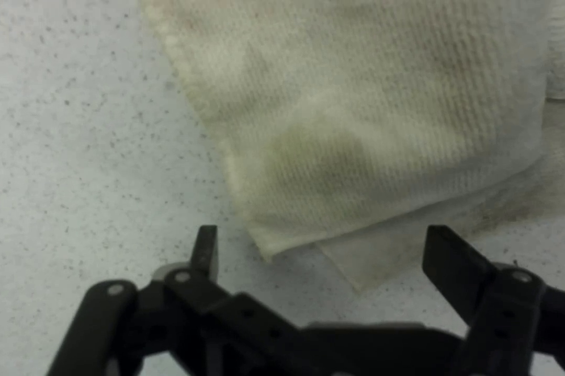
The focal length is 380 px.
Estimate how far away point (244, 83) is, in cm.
14.8
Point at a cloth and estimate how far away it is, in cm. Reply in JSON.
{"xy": [353, 131], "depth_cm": 13.3}
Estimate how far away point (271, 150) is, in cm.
15.5
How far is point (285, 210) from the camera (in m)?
0.17
